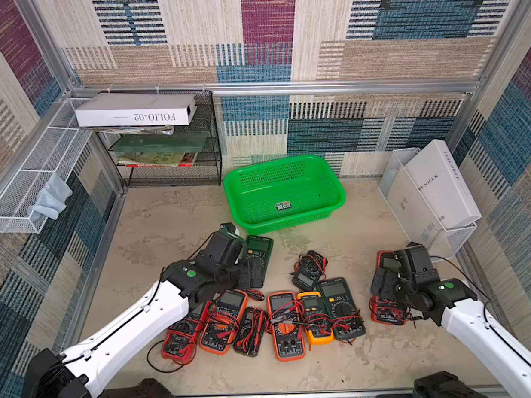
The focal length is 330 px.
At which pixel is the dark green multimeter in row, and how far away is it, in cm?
(347, 322), 86.2 cm
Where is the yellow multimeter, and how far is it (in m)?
(318, 326), 0.843 m
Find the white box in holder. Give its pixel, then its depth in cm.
(436, 177), 95.7 cm
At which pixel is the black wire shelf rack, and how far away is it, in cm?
(209, 166), 103.6 cm
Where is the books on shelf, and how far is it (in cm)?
(140, 147), 95.5 cm
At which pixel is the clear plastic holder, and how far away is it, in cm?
(429, 193), 98.2 cm
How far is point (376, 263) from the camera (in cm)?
85.8
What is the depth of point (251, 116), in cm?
106.7
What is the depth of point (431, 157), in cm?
96.8
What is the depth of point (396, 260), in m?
0.686
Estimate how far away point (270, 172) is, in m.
1.179
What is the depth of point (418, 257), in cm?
64.9
